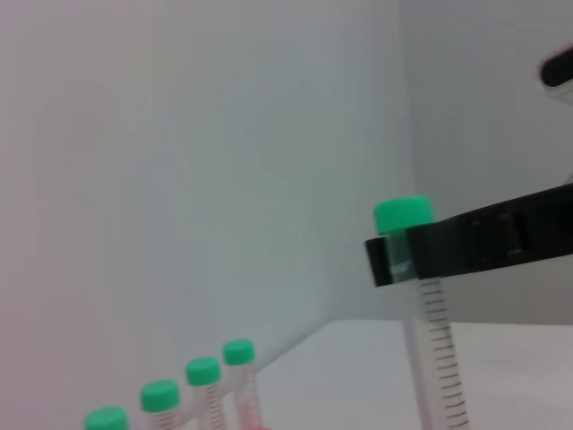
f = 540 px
### Which sits in front relative to the camera, the spot at pixel x=284, y=159 or the spot at pixel x=566, y=128? Return JSON.
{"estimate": "spot at pixel x=284, y=159"}

### Say whether the spot at pixel x=354, y=99 sits closer to the lens than the spot at pixel x=395, y=57 does. Return JSON.
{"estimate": true}

### Tell me the distance from the camera to the spot at pixel x=299, y=365. Use centimeters. Return JSON.
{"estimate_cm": 63.9}

